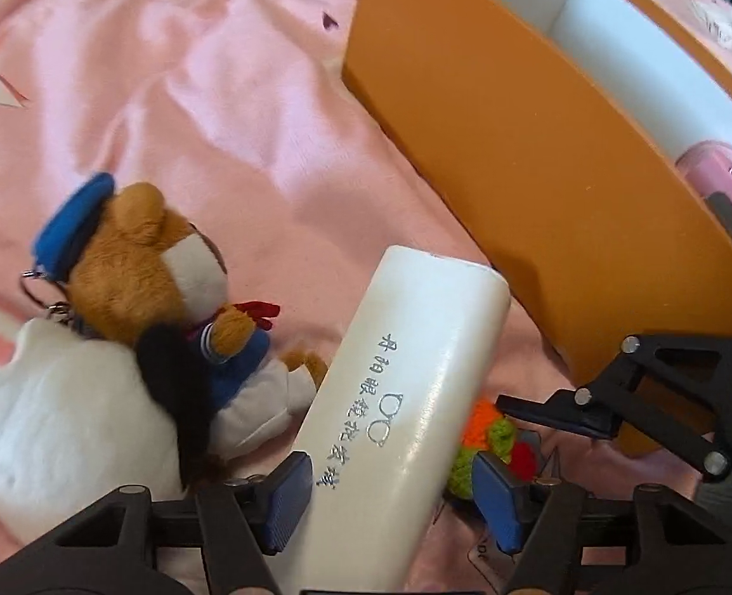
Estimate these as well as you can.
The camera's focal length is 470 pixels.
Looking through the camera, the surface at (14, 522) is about 10.4 centimeters away.
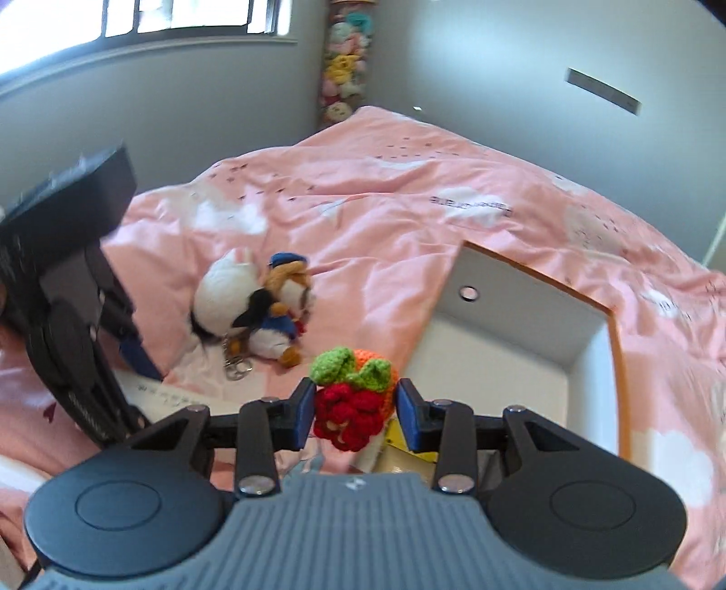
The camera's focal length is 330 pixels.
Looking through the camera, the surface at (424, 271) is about 46.9 centimeters away.
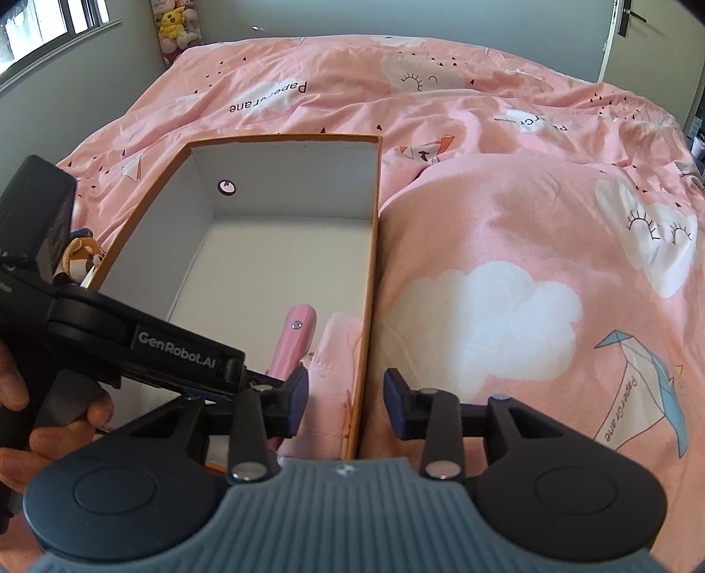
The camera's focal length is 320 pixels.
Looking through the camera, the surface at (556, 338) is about 15.9 centimeters away.
